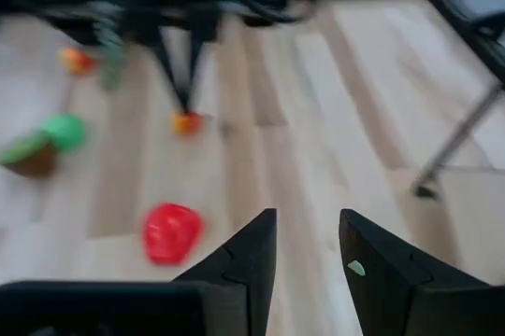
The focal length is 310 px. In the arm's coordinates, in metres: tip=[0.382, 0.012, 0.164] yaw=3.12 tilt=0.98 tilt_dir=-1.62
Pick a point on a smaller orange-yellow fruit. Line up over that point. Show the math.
Smaller orange-yellow fruit: at (77, 61)
Spot straight below the gripper: (284, 315)
Error right in the picture ~ -0.273 m
Error up in the picture ~ 0.298 m
Picture right, in the arm's axes = (cos(yaw), sin(yaw)) = (cos(3.12), sin(3.12)) = (-1.000, 0.022)
Picture up, in the arm's axes = (-sin(yaw), cos(yaw)) = (-0.022, -1.000)
Move = error right * picture right + error up * picture up = -0.273 * (-1.000, 0.022) + 0.298 * (-0.022, -1.000) = (0.266, -0.304) m
Goal = tip + move = (0.382, 0.012) + (0.266, -0.304) = (0.648, -0.292) m
Length of the move = sqrt(0.266**2 + (-0.304)**2) = 0.404 m
Lined up before the move (within 0.02 m)? 0.404 >= 0.02, so no
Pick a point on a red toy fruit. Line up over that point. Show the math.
Red toy fruit: at (172, 224)
Spot straight below the gripper: (284, 315)
Error right in the picture ~ -0.099 m
Error up in the picture ~ 0.068 m
Picture right, in the arm's axes = (cos(yaw), sin(yaw)) = (cos(3.12), sin(3.12)) = (-1.000, 0.022)
Picture up, in the arm's axes = (-sin(yaw), cos(yaw)) = (-0.022, -1.000)
Move = error right * picture right + error up * picture up = -0.099 * (-1.000, 0.022) + 0.068 * (-0.022, -1.000) = (0.098, -0.070) m
Goal = tip + move = (0.382, 0.012) + (0.098, -0.070) = (0.480, -0.058) m
Length of the move = sqrt(0.098**2 + (-0.070)**2) = 0.120 m
Lined up before the move (within 0.02 m)? 0.120 >= 0.02, so no
